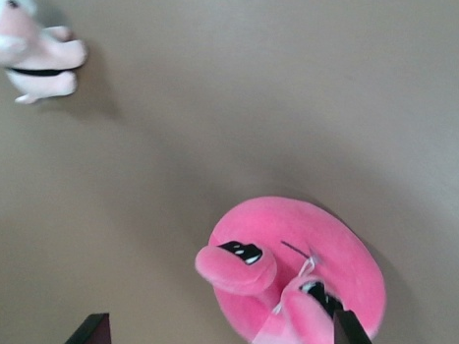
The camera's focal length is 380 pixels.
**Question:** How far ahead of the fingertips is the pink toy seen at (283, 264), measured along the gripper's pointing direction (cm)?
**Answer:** 14.2

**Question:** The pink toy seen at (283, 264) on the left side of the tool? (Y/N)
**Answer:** N

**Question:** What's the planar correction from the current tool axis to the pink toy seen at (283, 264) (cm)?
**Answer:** right 4.1, then down 2.5

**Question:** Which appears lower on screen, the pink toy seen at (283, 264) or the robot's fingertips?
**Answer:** the robot's fingertips

